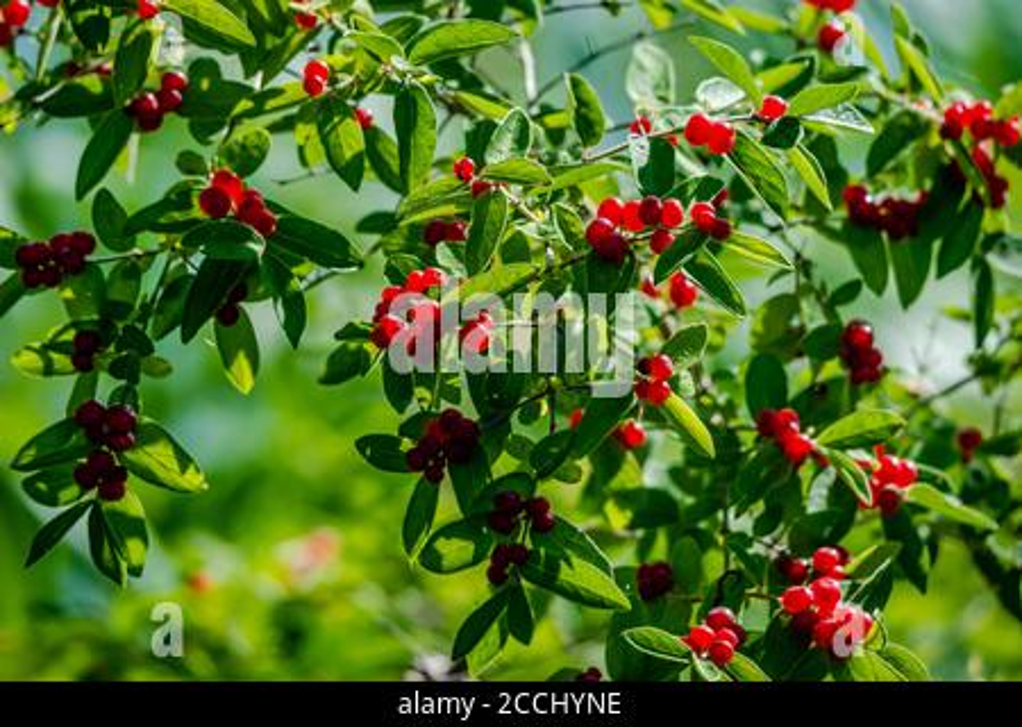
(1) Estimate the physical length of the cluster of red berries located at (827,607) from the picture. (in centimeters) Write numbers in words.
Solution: three centimetres
